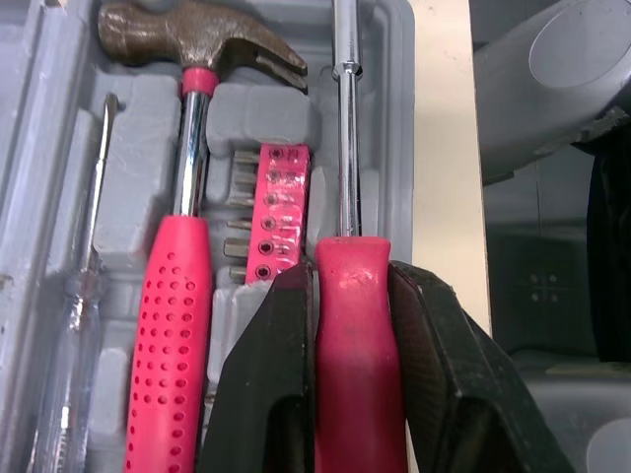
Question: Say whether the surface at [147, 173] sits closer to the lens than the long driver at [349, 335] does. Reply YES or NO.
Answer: NO

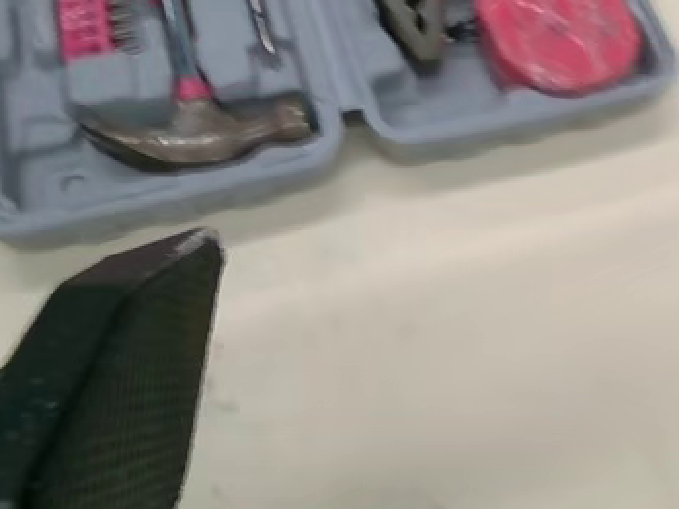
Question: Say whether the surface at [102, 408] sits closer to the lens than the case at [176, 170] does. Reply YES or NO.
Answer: YES

